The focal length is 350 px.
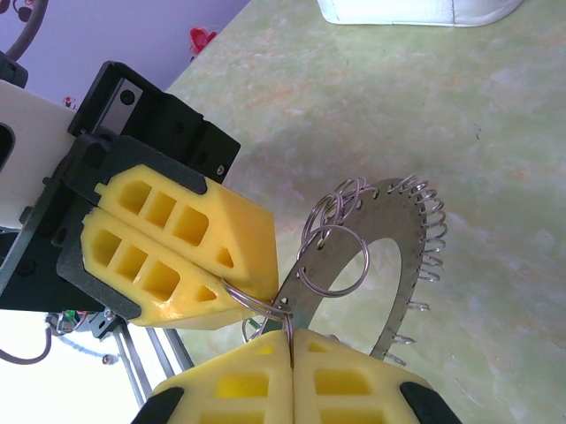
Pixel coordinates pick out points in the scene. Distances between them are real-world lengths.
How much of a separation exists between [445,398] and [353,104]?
29.5 centimetres

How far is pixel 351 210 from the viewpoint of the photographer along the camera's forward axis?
0.122 meters

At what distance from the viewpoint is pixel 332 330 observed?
0.930 ft

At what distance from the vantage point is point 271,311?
0.323ft

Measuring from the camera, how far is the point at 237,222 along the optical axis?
105 millimetres

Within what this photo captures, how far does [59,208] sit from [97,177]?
0.078 ft

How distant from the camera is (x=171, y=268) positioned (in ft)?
0.354

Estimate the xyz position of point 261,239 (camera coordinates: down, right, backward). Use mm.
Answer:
(9, -8, -112)

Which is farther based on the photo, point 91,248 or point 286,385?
point 91,248

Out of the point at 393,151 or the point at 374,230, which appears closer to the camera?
the point at 374,230

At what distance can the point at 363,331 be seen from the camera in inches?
10.71

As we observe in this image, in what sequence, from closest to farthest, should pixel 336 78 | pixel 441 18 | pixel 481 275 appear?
pixel 481 275
pixel 441 18
pixel 336 78

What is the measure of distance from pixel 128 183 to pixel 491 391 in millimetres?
246

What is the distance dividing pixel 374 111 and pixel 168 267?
1.041 ft

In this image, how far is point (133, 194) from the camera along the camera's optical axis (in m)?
0.115

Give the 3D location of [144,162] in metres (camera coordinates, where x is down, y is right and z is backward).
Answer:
(-0.017, -0.046, -0.112)

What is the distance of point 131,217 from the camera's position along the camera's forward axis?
11.0cm
